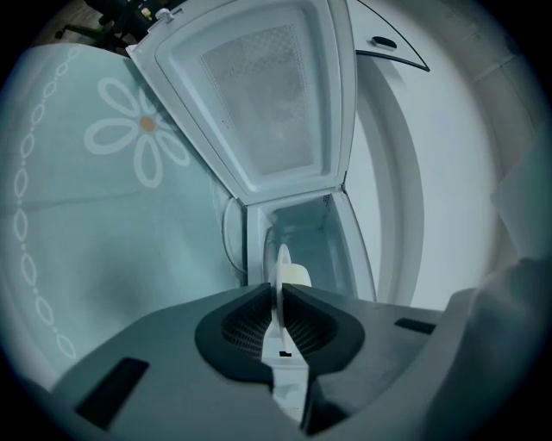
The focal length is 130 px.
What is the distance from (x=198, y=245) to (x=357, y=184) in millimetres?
705

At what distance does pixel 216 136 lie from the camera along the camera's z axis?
16.6 cm

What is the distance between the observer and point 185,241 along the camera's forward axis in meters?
0.149

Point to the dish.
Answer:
[281,262]

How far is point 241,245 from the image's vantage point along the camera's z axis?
28.1 centimetres

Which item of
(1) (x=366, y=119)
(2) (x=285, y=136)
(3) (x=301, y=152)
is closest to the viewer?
(2) (x=285, y=136)

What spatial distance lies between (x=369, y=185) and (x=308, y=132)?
1.957 ft

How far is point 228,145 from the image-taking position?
0.607ft

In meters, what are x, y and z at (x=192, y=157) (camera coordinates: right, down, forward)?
(-0.135, -0.103, 0.178)

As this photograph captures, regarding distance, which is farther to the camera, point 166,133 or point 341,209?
point 341,209

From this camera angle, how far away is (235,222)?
280mm

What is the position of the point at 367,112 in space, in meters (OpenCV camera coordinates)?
(0.499, -0.593, 0.498)

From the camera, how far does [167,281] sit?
0.361 ft

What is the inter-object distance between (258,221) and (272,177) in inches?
4.19

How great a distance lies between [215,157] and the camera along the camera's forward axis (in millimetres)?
194

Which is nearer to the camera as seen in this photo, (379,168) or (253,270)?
(253,270)

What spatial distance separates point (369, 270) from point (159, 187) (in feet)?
1.127

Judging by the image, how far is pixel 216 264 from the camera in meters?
0.198
